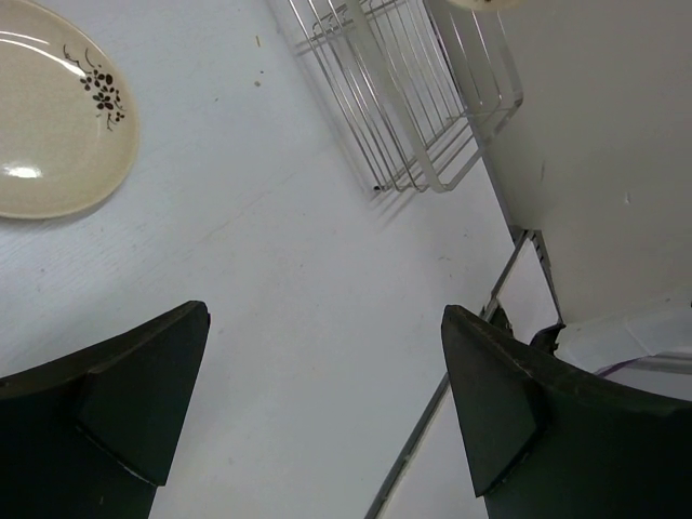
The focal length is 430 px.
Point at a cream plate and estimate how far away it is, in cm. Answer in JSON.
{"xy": [68, 121], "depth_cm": 31.7}
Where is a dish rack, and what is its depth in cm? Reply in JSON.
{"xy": [418, 72], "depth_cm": 64.5}
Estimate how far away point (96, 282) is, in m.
0.327
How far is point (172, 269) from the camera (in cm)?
36.9
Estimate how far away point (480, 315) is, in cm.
73.5
